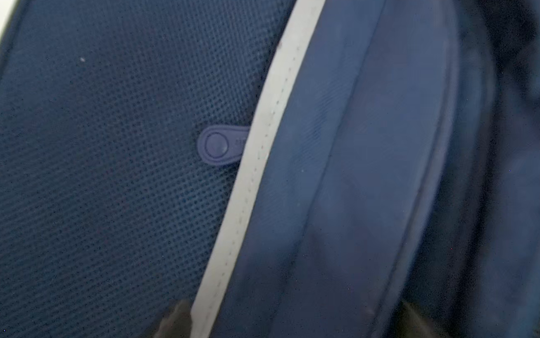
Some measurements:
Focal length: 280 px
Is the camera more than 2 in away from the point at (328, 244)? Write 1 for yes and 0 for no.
1
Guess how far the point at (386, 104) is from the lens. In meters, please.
0.084 m
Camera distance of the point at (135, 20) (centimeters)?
10.2 cm
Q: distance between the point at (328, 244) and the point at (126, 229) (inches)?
2.7 in
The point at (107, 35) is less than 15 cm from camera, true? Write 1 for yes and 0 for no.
1
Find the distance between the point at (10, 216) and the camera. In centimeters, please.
10.4 cm
